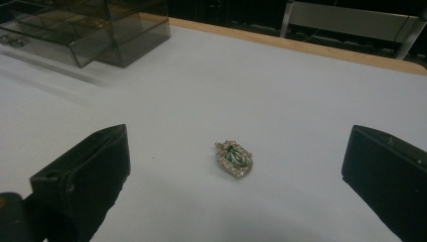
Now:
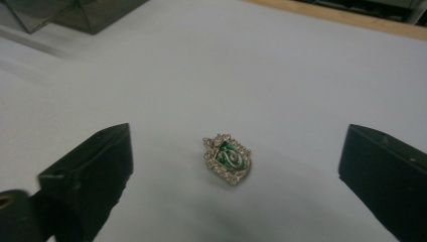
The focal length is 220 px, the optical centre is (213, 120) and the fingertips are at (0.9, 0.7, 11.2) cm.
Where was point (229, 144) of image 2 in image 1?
[234, 147]
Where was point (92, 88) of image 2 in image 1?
[125, 108]
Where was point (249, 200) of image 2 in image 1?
[251, 189]
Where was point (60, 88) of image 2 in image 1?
[100, 108]
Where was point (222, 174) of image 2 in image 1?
[229, 169]
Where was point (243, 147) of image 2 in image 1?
[245, 151]
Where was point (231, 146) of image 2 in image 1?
[236, 149]
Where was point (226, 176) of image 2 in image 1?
[233, 171]
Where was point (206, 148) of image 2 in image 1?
[217, 150]
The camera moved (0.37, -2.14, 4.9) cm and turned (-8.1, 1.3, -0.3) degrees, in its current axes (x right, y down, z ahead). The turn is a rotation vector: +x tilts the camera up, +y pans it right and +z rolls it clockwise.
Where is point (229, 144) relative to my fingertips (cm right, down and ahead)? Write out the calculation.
Match in image 1: (234, 147)
Lens distortion: small
Without the rotation = (234, 147) rotated by (8.1, -1.3, 0.3) degrees = (229, 116)
Disparity in y = 116 - 144 = -28 px
Pixels from centre = 116 - 120 = -4 px
Depth = (focal length * move down - pixels from centre * move ahead) / disparity = (220 * (-2.14) - (-4) * 4.9) / (-28) = (-470.8 - (-19.6)) / (-28) = -451.2 / (-28) = 16.1 cm
Right of the camera = (x - centre x) * depth / focal length = (229 - 213) * 16.1 / 220 = 1.2 cm
Down from the camera = (y - centre y) * depth / focal length = (144 - 120) * 16.1 / 220 = 1.8 cm
Offset = (right, down, depth) - fingertips = (1.2, 1.8, 16.1) - (0.9, 0.7, 11.2) = (0.3, 1.1, 4.9) cm
Between the fingers? no
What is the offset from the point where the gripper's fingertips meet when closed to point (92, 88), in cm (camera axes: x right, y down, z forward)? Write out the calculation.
Match in image 1: (125, 108)
Lens distortion: small
Without the rotation = (125, 108) rotated by (8.1, -1.3, 0.3) degrees = (118, 76)
Disparity in x = 118 - 92 = 26 px
Pixels from centre = 118 - 213 = -95 px
Depth = (focal length * move right - pixels from centre * move ahead) / disparity = (220 * 0.37 - (-95) * 4.9) / 26 = (81.4 - (-465.5)) / 26 = 546.9 / 26 = 21.0 cm
Right of the camera ≈ -11.7 cm
Down from the camera ≈ -3.1 cm
Offset = (right, down, depth) - fingertips = (-11.7, -3.1, 21.0) - (0.9, 0.7, 11.2) = (-12.6, -3.8, 9.8) cm
Between the fingers? no
